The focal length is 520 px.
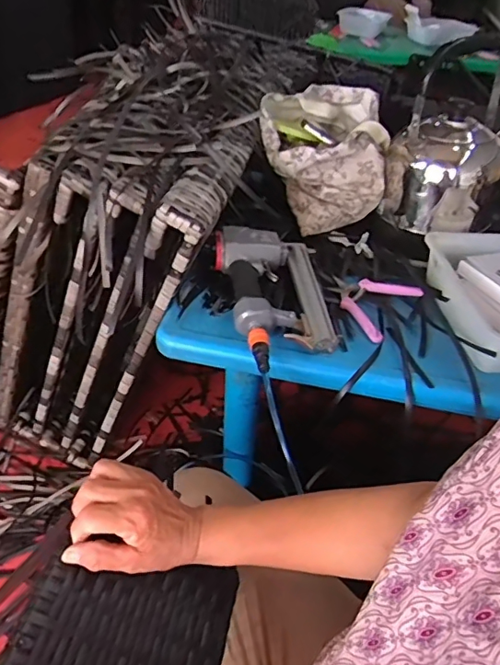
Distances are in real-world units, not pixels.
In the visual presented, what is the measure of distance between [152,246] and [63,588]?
428mm

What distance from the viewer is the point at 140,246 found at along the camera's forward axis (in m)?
0.704

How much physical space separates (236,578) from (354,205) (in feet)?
2.131

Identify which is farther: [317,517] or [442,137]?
[442,137]

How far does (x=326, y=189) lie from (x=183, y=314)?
35.2 centimetres

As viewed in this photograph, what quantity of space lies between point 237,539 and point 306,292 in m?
0.401

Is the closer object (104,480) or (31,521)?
(104,480)

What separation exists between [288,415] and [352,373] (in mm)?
592

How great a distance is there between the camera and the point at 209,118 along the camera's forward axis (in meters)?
0.887

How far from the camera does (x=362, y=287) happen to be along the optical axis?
2.744 ft

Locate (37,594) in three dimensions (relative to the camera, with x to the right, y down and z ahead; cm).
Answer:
(-17.8, 21.9, 41.8)

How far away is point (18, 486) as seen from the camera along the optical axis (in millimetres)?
1057

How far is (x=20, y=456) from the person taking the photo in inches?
44.16

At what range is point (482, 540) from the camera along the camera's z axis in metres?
0.249

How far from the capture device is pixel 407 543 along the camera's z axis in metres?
0.298

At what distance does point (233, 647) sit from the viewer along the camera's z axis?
0.541m

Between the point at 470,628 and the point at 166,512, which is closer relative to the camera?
the point at 470,628

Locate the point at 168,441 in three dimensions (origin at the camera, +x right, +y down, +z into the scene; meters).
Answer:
(-0.191, 0.255, 1.186)

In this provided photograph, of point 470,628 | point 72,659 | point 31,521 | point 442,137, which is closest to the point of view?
point 470,628

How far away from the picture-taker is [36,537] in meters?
0.982

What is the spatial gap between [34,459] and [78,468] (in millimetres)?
103

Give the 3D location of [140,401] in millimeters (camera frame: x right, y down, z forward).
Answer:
(-263, 167, 1232)

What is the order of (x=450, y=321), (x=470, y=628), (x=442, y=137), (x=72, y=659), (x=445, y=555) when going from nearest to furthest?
(x=470, y=628)
(x=445, y=555)
(x=72, y=659)
(x=450, y=321)
(x=442, y=137)
